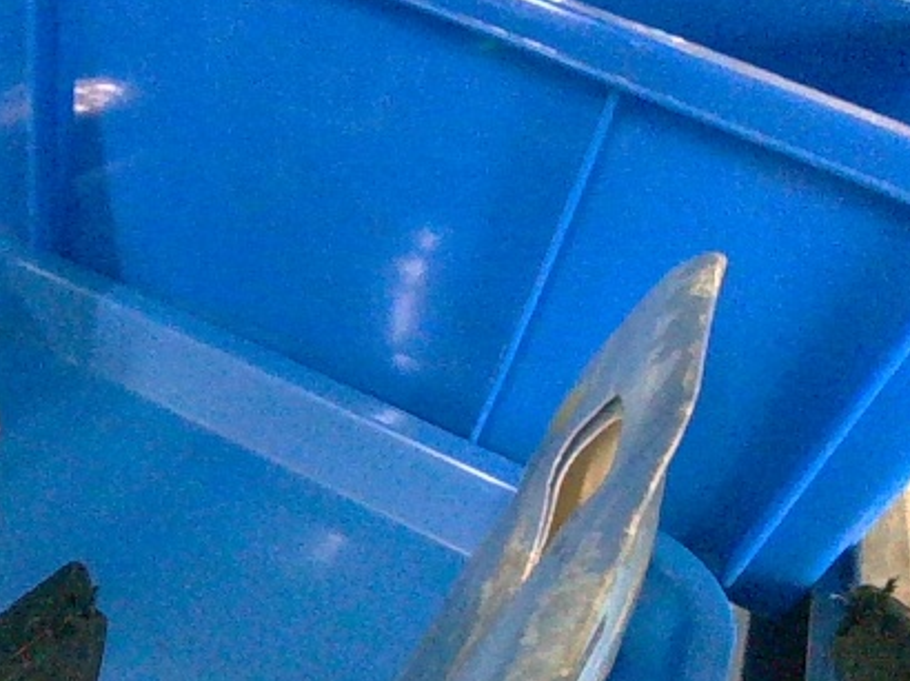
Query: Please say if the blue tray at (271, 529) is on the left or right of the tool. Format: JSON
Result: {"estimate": "left"}
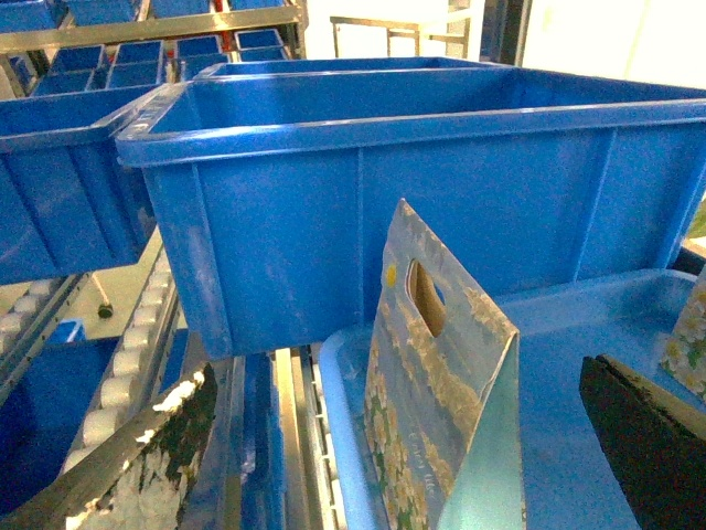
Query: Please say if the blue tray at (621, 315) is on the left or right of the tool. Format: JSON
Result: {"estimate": "right"}
